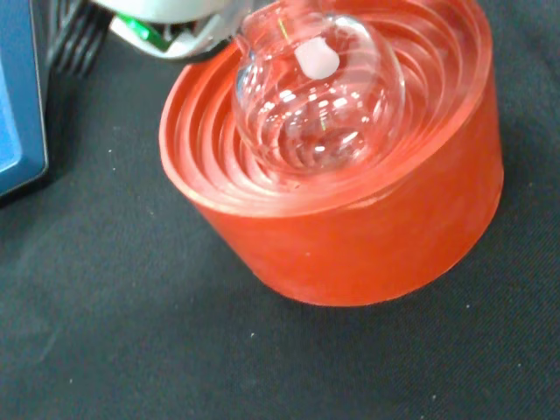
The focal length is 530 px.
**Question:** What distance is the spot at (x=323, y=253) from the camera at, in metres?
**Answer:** Looks like 0.135 metres.

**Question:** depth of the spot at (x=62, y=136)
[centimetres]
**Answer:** Around 26.9 centimetres.

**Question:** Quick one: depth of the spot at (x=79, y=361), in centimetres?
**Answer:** Roughly 18.4 centimetres from the viewpoint.

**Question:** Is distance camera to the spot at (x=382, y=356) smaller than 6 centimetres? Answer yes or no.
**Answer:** no

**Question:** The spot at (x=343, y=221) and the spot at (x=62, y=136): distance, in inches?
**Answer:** It's about 7.7 inches.

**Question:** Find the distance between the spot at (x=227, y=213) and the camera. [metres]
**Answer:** 0.131 metres from the camera.

